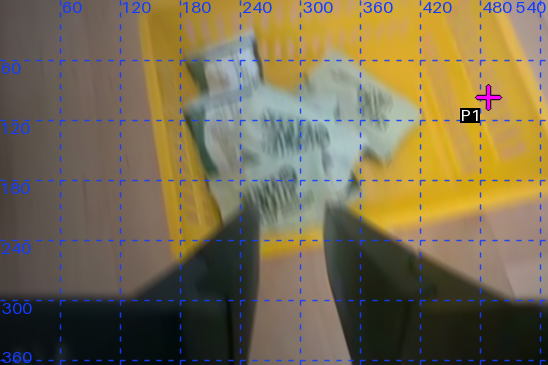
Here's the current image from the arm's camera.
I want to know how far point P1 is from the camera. Roughly 16.8 centimeters
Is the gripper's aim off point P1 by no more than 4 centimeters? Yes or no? No
